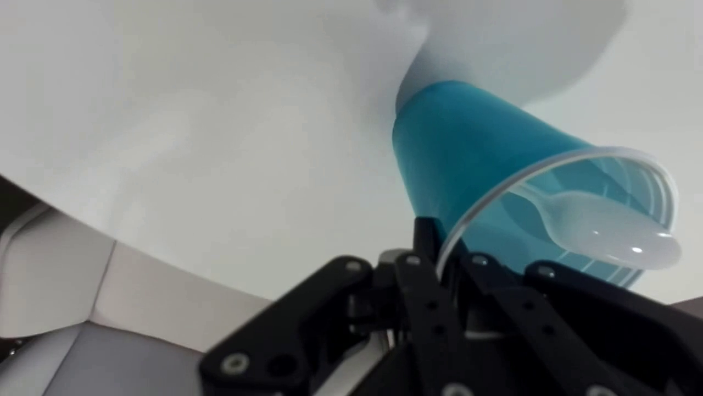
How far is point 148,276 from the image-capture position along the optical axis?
713 millimetres

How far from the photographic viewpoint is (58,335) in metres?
0.763

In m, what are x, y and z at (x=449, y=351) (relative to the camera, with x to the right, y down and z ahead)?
(0.019, 0.030, 0.080)

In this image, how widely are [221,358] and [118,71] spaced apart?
8.10 inches

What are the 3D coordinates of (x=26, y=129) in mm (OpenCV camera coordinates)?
(-196, -42, 241)

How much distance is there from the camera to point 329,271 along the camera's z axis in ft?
0.393

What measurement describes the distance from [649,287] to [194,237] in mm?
396

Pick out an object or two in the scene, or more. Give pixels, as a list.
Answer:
- white plastic spoon [603, 225]

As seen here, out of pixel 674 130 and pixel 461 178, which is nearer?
pixel 461 178

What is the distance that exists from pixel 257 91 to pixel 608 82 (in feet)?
0.708

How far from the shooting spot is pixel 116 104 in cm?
23.8

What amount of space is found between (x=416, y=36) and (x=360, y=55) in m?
0.033

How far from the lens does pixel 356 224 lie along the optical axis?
0.999 ft

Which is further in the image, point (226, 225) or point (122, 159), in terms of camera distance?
point (226, 225)

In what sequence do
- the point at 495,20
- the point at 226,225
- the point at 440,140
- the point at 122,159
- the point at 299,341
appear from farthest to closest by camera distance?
the point at 226,225 > the point at 122,159 > the point at 495,20 > the point at 440,140 > the point at 299,341

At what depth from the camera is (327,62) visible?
23.4 cm

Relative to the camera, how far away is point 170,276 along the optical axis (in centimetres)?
71.5

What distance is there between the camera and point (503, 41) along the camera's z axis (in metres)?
0.233
